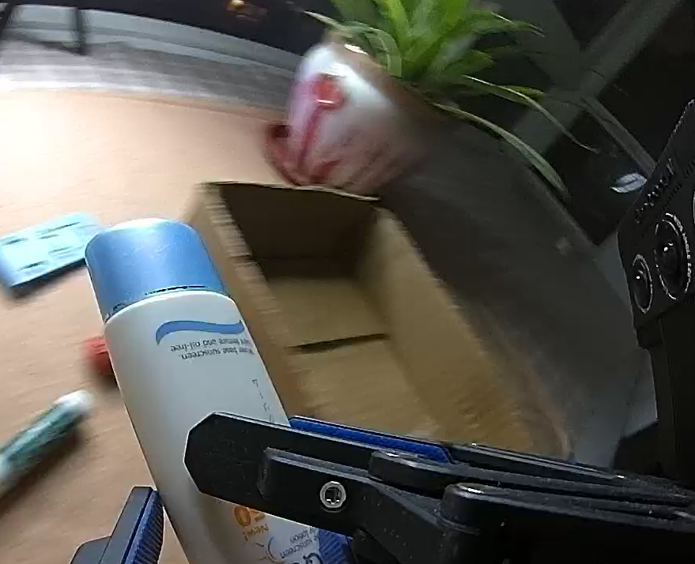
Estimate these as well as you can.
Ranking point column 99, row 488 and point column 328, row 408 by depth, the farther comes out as point column 328, row 408.
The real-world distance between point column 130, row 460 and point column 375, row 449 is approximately sixteen centimetres.
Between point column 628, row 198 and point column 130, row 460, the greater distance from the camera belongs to point column 628, row 198.
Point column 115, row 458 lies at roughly twenty centimetres from the camera.
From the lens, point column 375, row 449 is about nine centimetres away.
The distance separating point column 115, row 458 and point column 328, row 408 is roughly fourteen centimetres.
